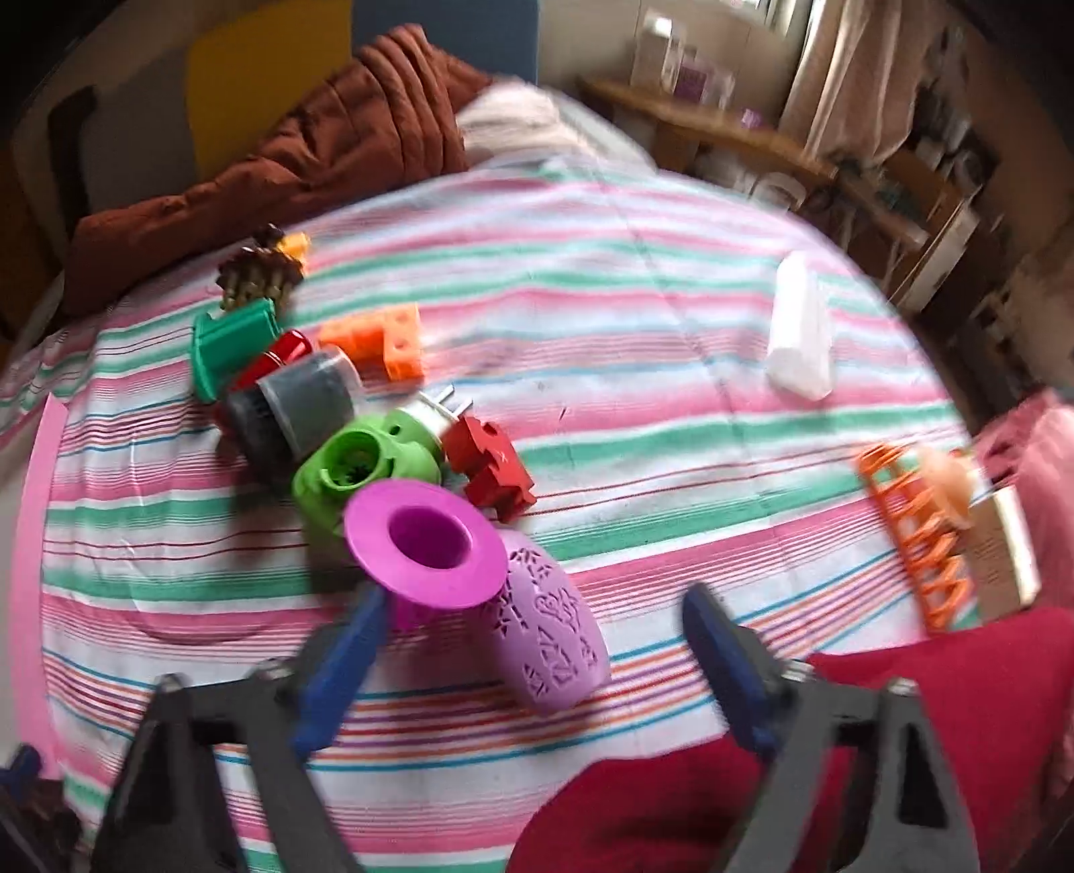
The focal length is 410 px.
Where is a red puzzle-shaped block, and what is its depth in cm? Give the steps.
Pixel: (478, 450)
Endpoints: (460, 418), (515, 515)
Size in the image = √((515 - 460)² + (515 - 418)²) = 112 px
True size ≈ 4.7 cm
Depth = focal length · true size / size in the image = 410 · 4.7 / 112 = 17.2 cm
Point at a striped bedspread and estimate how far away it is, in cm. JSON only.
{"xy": [598, 307], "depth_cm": 25.7}
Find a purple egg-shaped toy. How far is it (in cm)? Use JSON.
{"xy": [542, 638], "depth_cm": 12.9}
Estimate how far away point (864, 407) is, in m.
0.246
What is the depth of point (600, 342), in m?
0.242
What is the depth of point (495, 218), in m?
0.301
